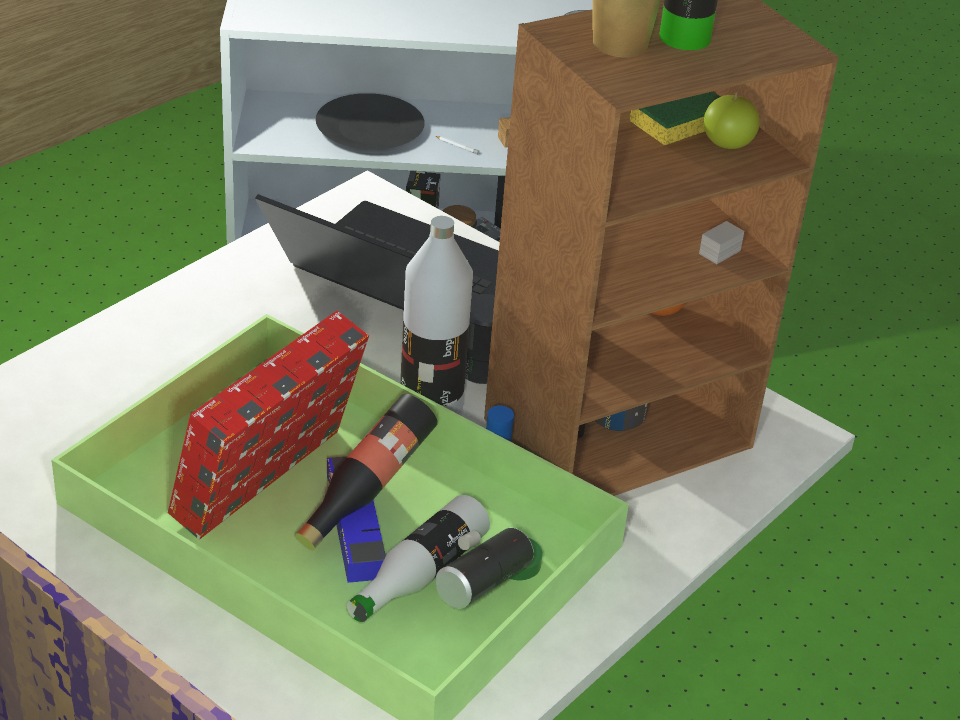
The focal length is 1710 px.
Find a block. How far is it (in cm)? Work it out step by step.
Pixel: (721, 242)
Edges: (700, 253), (743, 231)
Span in pixels = sqrt((743 - 700)**2 + (253 - 231)**2) = 48 px
Real span ~ 6.0 cm
Distance from the camera = focal length * real span / span in pixels = 1710 * 6.0 / 48 = 213.8 cm
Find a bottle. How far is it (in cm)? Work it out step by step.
Pixel: (421, 555)
Edges: (401, 541), (432, 579)
Span in pixels = sqrt((432 - 401)**2 + (579 - 541)**2) = 49 px
Real span ~ 5.9 cm
Distance from the camera = focal length * real span / span in pixels = 1710 * 5.9 / 49 = 205.9 cm
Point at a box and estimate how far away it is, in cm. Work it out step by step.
Pixel: (265, 423)
Edges: (172, 494), (366, 343)
Span in pixels = sqrt((366 - 172)**2 + (494 - 343)**2) = 246 px
Real span ~ 30.8 cm
Distance from the camera = focal length * real span / span in pixels = 1710 * 30.8 / 246 = 214.1 cm
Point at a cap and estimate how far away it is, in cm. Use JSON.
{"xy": [469, 540], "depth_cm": 208.7}
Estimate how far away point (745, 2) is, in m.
2.075
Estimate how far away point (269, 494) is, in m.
2.215
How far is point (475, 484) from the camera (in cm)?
225.5
